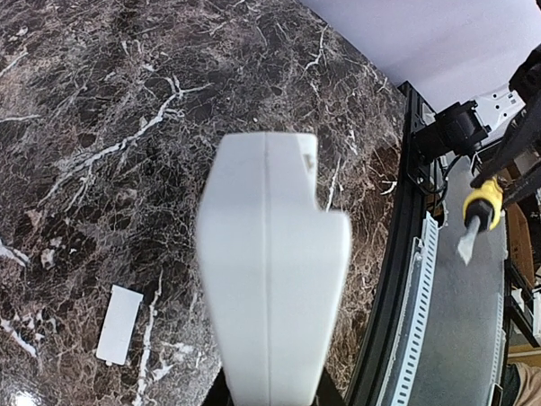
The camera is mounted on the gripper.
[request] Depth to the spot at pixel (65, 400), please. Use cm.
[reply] Approximately 16.7 cm.
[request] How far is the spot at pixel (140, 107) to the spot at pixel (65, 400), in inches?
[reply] Approximately 10.9 in.
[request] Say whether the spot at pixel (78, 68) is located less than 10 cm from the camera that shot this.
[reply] No.
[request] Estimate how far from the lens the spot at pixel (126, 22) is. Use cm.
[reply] Approximately 30.4 cm.
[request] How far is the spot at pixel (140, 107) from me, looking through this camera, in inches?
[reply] Approximately 11.1 in.
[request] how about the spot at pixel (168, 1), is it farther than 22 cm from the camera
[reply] Yes.
